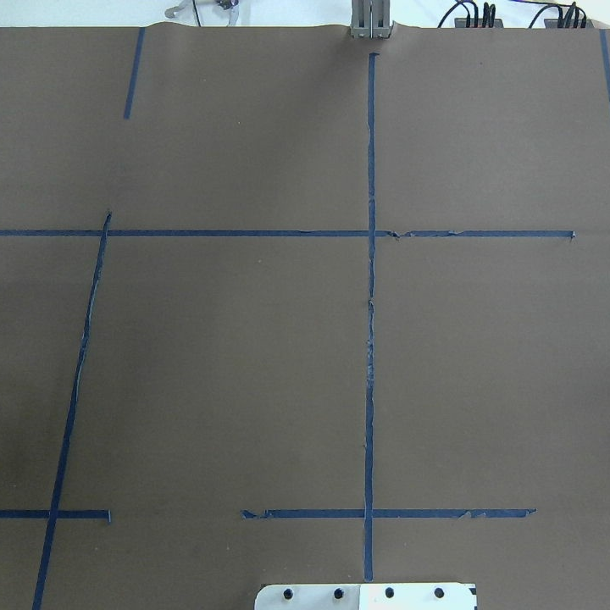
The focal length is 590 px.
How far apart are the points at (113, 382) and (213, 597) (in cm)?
31.6
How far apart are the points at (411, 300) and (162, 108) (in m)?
0.528
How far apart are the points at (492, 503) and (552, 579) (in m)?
0.113
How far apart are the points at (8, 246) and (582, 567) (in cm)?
93.0
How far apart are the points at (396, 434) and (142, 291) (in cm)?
42.2
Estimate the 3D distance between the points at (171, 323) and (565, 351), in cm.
56.7
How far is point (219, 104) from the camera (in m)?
0.980
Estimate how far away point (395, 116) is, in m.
0.977
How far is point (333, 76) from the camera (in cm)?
100.1
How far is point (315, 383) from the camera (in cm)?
81.6
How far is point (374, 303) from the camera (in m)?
0.858
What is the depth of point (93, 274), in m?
0.866
